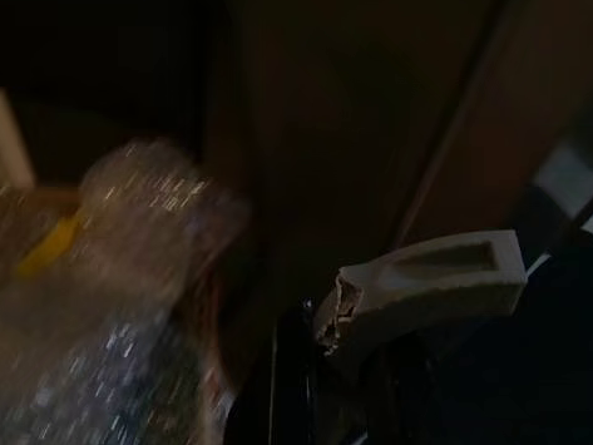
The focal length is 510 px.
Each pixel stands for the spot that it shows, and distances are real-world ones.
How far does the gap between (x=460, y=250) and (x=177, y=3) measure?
291 mm

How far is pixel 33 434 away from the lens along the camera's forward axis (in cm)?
17.3

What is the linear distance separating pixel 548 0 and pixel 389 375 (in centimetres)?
17.9

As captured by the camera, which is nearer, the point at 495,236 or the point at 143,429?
the point at 495,236

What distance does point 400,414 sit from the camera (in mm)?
73

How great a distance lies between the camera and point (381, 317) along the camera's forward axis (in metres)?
0.080

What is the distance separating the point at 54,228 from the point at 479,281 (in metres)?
0.216

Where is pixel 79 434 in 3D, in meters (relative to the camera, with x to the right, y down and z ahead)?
(-0.077, 0.075, 0.178)

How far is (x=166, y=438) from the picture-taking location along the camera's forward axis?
0.615 ft

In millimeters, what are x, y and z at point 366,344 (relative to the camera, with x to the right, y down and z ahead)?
(12, 20, 83)

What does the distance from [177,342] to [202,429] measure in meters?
0.038

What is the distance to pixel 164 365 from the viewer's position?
0.204 meters

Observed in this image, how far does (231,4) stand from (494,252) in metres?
0.297

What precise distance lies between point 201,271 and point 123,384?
0.063 metres

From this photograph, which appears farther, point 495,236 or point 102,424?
point 102,424

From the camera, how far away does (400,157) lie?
290mm

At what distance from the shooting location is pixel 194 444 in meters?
0.187

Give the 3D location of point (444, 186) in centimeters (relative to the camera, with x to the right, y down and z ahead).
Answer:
(8.1, -2.0, 28.0)

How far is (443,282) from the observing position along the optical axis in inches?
2.98

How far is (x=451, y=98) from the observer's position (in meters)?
0.246
